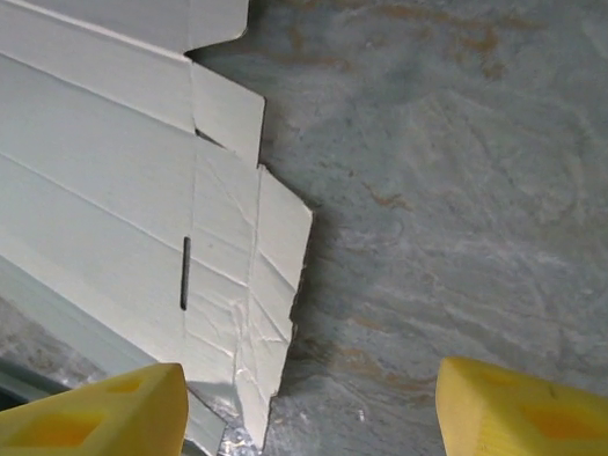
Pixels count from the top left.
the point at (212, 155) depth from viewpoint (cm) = 16.0
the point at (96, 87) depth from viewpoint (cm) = 17.6
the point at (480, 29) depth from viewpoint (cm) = 10.3
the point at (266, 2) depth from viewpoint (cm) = 12.6
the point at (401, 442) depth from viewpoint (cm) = 17.0
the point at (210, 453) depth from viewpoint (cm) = 22.5
